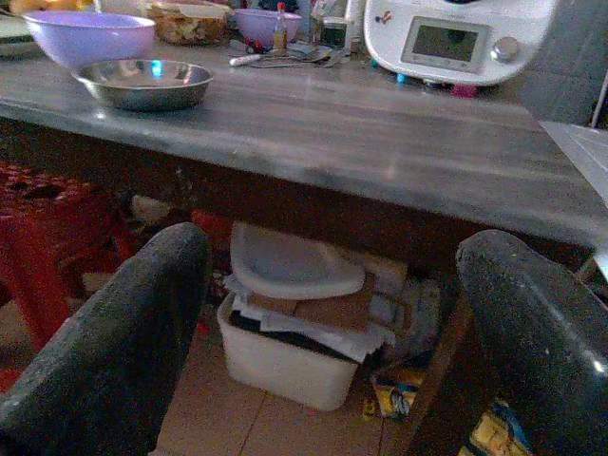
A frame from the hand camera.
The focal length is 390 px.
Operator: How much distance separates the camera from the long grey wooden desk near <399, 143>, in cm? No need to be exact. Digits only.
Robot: 39
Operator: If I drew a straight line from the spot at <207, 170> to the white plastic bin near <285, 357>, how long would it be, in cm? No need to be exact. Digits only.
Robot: 58
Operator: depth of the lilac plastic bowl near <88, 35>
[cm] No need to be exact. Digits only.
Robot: 42
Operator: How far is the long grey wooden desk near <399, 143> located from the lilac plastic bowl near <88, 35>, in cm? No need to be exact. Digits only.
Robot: 36
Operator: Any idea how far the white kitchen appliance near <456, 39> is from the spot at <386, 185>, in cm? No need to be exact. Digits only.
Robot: 45
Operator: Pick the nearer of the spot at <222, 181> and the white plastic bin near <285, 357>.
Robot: spot at <222, 181>
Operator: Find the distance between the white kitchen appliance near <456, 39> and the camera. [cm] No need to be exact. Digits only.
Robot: 62
